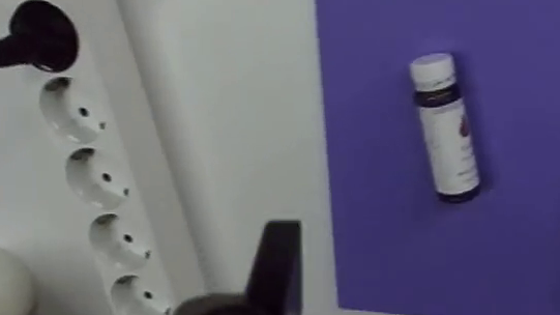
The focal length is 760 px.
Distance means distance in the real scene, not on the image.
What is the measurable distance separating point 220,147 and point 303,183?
0.055m

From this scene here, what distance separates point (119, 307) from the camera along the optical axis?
490 millimetres

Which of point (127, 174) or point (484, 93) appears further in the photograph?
point (127, 174)

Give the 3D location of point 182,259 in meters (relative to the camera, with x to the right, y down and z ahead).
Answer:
(-0.060, 0.065, 0.491)

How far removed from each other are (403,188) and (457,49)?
0.089 meters

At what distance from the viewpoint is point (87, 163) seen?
0.472 metres

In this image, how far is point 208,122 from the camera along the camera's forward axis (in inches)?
18.21

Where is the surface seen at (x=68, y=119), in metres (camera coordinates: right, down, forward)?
(-0.122, -0.022, 0.463)

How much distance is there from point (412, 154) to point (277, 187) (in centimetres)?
8.8

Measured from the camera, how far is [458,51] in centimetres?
39.3

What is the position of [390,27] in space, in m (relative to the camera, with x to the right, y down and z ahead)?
(0.059, -0.069, 0.400)

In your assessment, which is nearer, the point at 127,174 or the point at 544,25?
the point at 544,25

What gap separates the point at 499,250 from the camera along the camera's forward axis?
43.2 centimetres

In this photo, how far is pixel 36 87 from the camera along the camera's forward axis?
44.9 centimetres

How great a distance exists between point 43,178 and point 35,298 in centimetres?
10.4

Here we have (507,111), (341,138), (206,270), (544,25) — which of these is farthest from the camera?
(206,270)

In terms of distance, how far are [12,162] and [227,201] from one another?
153 mm

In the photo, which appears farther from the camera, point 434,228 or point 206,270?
point 206,270

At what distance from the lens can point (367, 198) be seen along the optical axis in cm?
44.7

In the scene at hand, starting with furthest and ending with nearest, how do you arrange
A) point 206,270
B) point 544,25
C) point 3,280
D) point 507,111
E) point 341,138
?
1. point 3,280
2. point 206,270
3. point 341,138
4. point 507,111
5. point 544,25

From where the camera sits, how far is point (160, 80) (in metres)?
0.461

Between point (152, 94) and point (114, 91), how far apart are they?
31mm

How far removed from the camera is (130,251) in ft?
1.603
